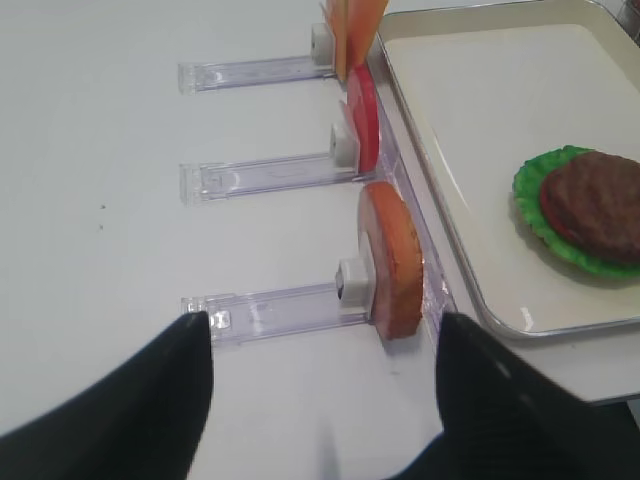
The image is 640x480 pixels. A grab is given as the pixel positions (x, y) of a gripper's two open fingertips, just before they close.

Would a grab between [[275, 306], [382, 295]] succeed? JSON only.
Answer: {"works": false, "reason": "finger_hits_object"}

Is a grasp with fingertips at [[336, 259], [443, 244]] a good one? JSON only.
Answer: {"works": true}

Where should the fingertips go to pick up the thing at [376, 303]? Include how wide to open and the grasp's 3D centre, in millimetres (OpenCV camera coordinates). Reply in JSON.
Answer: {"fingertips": [[354, 254], [425, 246]], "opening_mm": 43, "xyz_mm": [41, 19, 292]}

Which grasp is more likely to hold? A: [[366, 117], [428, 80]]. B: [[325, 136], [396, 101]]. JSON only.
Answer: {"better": "B", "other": "finger_hits_object"}

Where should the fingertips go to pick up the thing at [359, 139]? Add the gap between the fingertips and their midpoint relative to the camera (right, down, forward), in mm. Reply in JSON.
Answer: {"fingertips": [[336, 119], [385, 119]], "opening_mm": 39, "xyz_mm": [31, -77, 384]}

